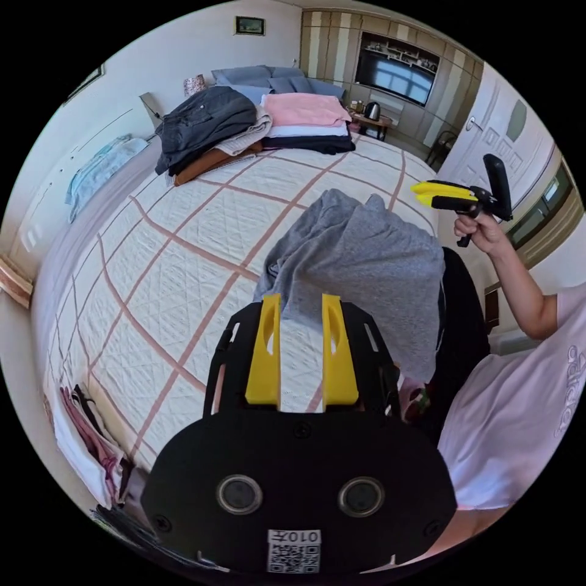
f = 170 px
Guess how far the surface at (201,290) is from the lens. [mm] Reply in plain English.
The camera sees the surface at (201,290) at a depth of 313 millimeters.
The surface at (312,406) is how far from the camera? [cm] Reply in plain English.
From where the picture was taken, the surface at (312,406) is about 25.0 centimeters away.
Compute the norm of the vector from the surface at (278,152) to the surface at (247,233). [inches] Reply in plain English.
The distance separating the surface at (278,152) and the surface at (247,233) is roughly 17.4 inches.
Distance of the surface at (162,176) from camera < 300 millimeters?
No.
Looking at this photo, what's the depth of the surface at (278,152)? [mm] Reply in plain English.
Looking through the camera, the surface at (278,152) is about 511 millimeters away.
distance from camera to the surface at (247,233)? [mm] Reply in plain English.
Measured from the camera, the surface at (247,233) is 362 millimeters away.
